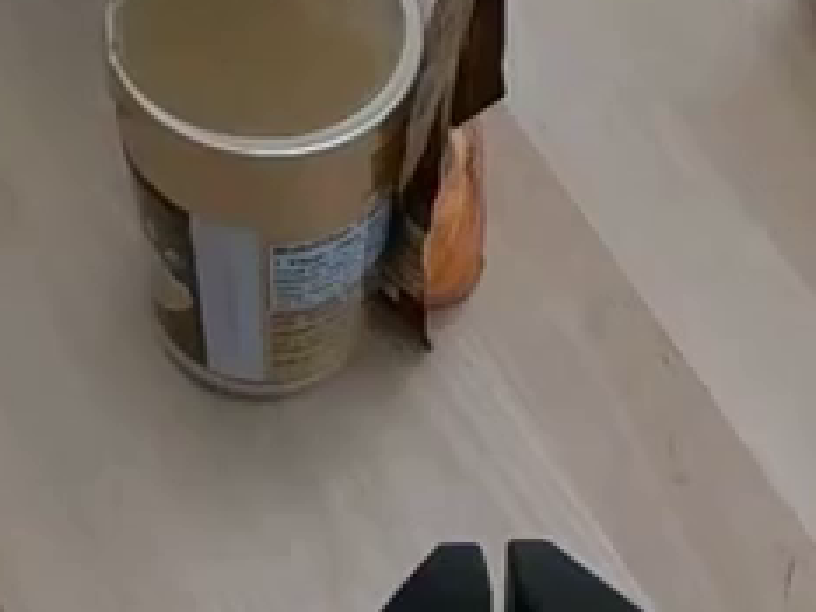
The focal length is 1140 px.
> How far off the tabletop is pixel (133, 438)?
0 mm
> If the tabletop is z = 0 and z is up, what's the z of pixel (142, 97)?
108 mm
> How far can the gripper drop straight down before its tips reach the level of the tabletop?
168 mm
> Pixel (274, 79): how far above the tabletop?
106 mm
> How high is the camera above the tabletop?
274 mm
